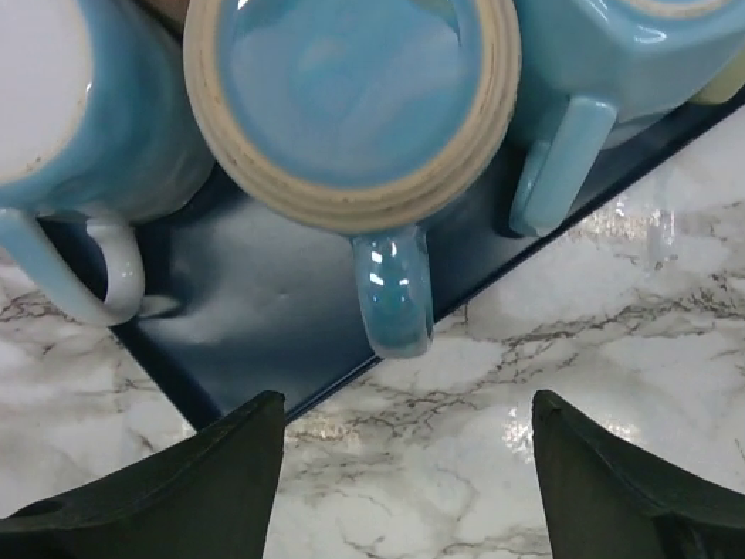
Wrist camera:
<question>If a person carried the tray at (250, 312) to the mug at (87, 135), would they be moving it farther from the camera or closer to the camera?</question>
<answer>Closer</answer>
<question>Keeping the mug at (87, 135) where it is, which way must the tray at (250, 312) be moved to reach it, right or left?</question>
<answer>Left</answer>
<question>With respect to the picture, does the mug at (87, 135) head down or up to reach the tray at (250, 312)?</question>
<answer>Down</answer>
